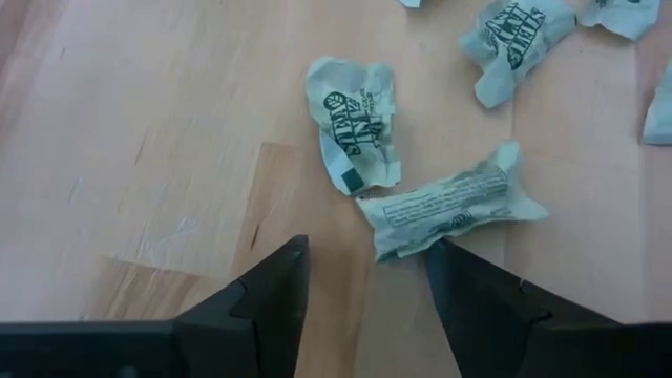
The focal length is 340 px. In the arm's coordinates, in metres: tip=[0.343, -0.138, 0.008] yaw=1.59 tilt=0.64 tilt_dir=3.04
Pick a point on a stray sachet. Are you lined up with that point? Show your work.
Stray sachet: at (475, 198)
Going straight down, the gripper lands at: (370, 251)
Gap right in the image: about 0.032 m
Gap up in the image: about 0.015 m
Image right, in the arm's axes = (cos(yaw), sin(yaw)) = (cos(1.59), sin(1.59)) = (-0.019, 1.000)
Image up, in the arm's axes = (-sin(yaw), cos(yaw)) = (-1.000, -0.019)
Move = gap right * image right + gap up * image up = 0.032 * (-0.019, 1.000) + 0.015 * (-1.000, -0.019) = (-0.016, 0.032) m
Target = tip + move = (0.343, -0.138) + (-0.016, 0.032) = (0.327, -0.106) m
Distance to move = sqrt((-0.016)^2 + 0.032^2) = 0.036 m
Lined up (within 0.02 m)? 0.036 >= 0.02, so no
